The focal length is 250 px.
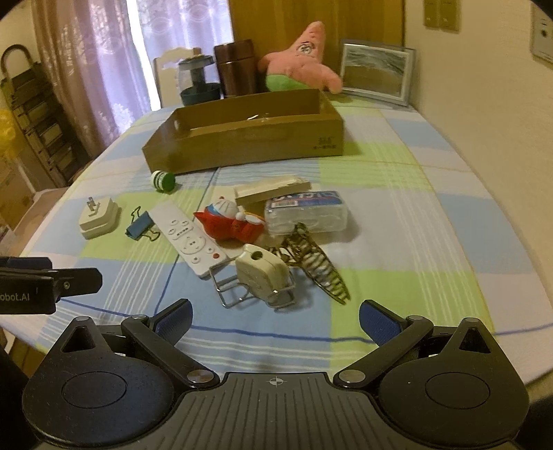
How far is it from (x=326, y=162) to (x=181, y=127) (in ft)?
1.183

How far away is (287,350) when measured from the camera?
0.200 m

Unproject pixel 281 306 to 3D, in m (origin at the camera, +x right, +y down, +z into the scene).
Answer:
(0.006, 0.060, 0.228)

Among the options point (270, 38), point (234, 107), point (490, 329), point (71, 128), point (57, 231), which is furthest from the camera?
point (71, 128)

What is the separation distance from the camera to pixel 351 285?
0.239 metres

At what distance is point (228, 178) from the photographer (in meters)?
0.388

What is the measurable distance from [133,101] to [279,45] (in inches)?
54.81

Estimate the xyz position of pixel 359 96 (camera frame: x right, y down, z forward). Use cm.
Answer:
(23.1, -39.5, 61.2)

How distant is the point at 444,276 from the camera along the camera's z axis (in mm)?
228

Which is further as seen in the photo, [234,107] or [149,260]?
[234,107]

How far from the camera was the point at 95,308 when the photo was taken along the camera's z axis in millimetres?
241

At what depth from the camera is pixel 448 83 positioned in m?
0.380

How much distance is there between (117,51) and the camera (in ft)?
3.782

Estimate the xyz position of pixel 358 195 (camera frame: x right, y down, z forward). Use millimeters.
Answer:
(110, -58, 331)

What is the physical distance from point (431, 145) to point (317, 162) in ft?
0.825

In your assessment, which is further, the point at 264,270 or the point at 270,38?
the point at 270,38

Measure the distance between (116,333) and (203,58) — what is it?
0.726m

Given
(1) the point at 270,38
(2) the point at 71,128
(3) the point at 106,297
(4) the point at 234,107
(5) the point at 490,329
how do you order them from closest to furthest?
(5) the point at 490,329, (3) the point at 106,297, (4) the point at 234,107, (1) the point at 270,38, (2) the point at 71,128

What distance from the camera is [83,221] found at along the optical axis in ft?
1.034

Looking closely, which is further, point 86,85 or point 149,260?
point 86,85

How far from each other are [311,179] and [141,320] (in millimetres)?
316

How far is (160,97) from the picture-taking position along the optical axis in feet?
4.273

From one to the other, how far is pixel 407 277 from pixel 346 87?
0.601 m
